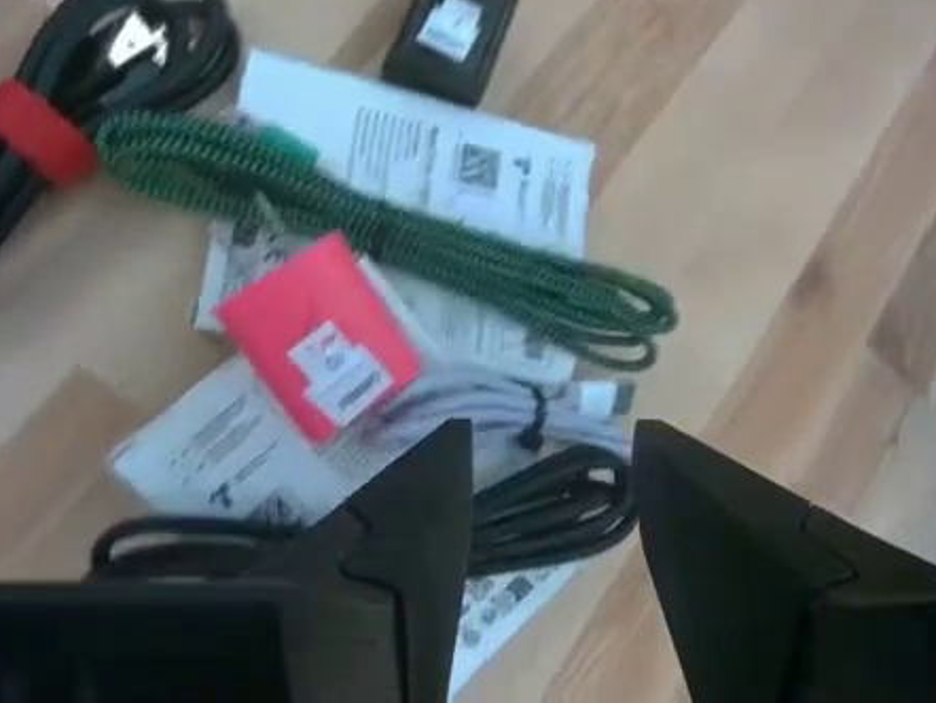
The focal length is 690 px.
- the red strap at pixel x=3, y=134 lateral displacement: 13.0 centimeters to the left
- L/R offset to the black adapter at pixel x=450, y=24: 2.3 centimeters to the left
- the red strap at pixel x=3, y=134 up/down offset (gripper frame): 4.1 centimeters up
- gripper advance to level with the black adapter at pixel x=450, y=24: 12.7 centimeters
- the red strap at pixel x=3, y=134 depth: 16.7 centimeters
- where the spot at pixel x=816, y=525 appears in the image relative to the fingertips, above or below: below
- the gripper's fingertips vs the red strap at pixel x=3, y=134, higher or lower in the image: lower
